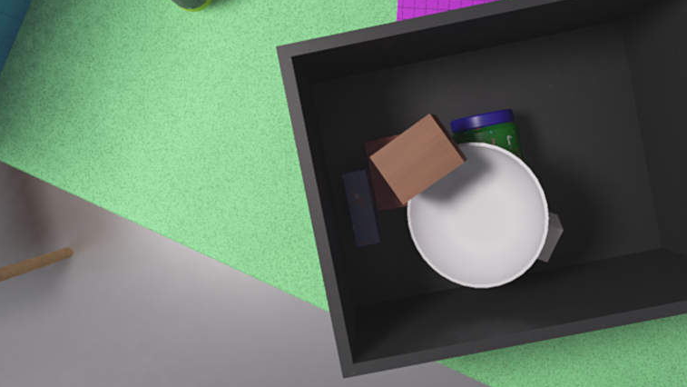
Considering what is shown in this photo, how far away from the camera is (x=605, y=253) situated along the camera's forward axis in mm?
779

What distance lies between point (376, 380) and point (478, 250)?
107.2cm

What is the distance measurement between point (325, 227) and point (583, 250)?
37.4 cm

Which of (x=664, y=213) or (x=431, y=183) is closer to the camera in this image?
(x=431, y=183)

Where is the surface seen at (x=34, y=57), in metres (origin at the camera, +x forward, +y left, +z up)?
(0.790, 0.381, 0.167)

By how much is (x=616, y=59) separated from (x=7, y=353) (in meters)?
1.628

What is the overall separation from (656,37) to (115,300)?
1429 millimetres

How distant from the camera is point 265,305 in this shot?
5.469 ft

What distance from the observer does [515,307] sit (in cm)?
65.0

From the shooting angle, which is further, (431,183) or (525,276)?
(525,276)

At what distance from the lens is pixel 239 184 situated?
0.792 metres

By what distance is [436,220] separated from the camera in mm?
701

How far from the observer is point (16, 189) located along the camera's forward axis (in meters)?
1.669

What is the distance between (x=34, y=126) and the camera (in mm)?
795

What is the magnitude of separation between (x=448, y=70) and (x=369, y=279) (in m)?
0.271

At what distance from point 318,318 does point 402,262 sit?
0.919 m

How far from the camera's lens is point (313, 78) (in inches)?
28.82

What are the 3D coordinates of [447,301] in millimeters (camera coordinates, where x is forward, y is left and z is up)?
(730, -118, -122)

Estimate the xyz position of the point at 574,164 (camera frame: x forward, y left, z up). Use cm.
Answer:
(77.4, -27.8, 3.4)

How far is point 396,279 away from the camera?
2.588 ft
